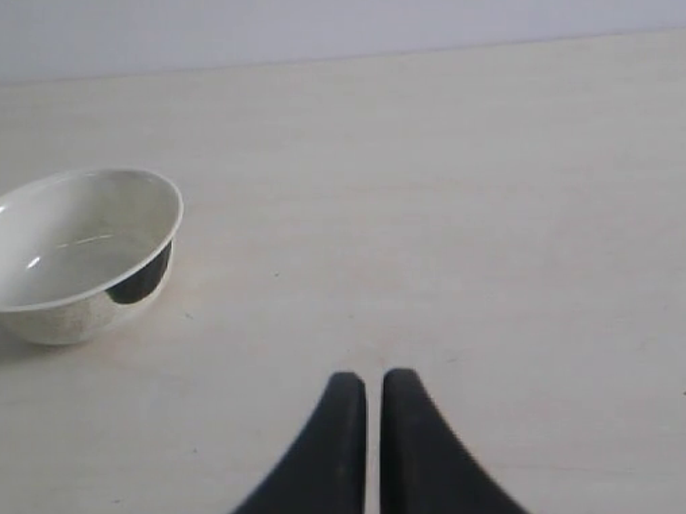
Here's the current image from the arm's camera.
How distant is the white bowl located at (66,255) from the gripper fingertips?
Answer: 0.349 meters
